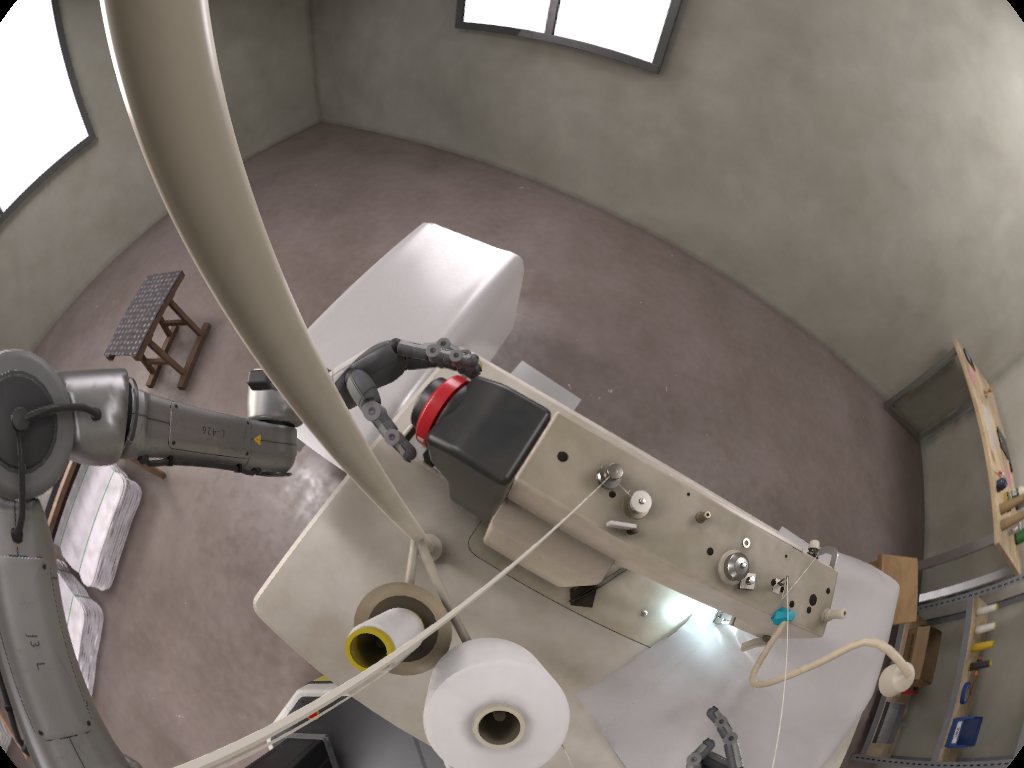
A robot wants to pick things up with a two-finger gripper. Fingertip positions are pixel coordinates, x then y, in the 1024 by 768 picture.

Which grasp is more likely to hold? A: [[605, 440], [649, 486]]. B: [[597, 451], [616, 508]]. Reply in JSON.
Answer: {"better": "B", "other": "misses"}

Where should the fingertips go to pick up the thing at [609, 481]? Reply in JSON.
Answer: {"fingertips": [[595, 498], [619, 457]]}

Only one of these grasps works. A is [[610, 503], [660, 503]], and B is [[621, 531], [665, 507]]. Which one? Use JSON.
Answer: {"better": "A", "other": "slips"}

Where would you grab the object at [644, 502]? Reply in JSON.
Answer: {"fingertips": [[618, 507], [654, 500]]}

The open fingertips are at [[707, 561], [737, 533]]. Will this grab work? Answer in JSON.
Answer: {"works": false, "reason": "misses"}

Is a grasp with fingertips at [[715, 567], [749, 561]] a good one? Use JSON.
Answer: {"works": true}

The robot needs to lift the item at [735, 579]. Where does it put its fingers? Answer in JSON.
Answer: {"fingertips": [[719, 585], [751, 558]]}

